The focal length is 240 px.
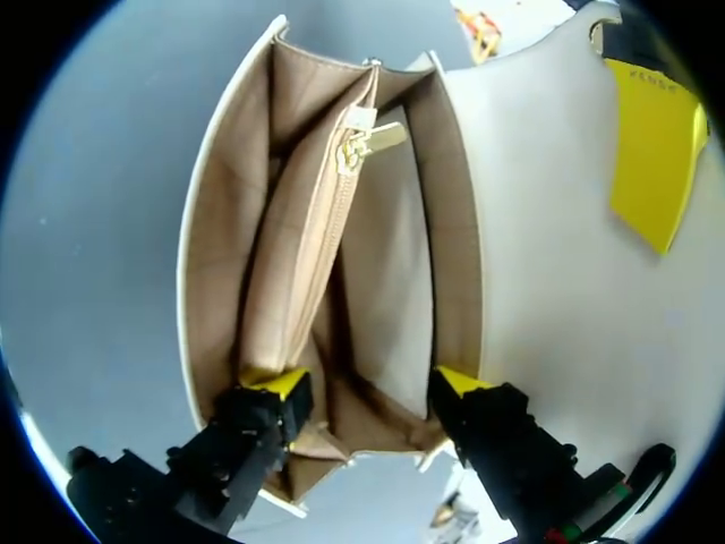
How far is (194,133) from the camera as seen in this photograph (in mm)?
105

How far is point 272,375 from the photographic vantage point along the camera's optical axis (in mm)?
95

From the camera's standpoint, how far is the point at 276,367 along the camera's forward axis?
0.10m

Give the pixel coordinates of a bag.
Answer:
[391, 261]

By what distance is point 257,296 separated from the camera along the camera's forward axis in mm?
94

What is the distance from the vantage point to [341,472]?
0.23 m

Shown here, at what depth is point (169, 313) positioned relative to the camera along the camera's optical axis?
11.6 cm

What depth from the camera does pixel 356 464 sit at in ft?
0.80

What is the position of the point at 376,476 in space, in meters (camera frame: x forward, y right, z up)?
(0.272, 0.004, -0.290)

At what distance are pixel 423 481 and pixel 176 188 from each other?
60.0cm

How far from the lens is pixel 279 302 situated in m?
0.09

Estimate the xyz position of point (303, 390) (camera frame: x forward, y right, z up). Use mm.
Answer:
(92, -30, -46)

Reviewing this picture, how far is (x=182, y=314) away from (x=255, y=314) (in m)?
0.04
